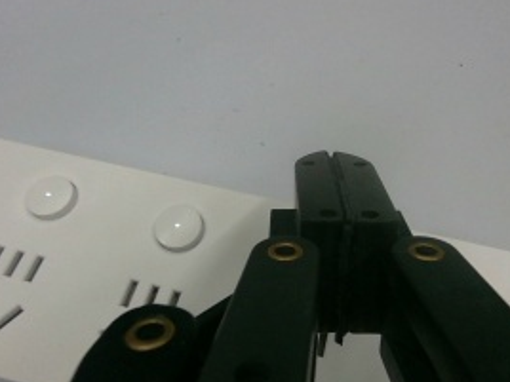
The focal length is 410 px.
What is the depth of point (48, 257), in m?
0.120
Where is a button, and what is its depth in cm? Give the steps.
Pixel: (179, 227)
Endpoints: (155, 229), (202, 229)
Span in the image = 202 - 155 = 47 px
Real span ~ 1.4 cm
Distance from the camera = focal length * real span / span in the image = 410 * 1.4 / 47 = 12.2 cm
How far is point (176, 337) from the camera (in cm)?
6.0
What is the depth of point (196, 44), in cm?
21.0
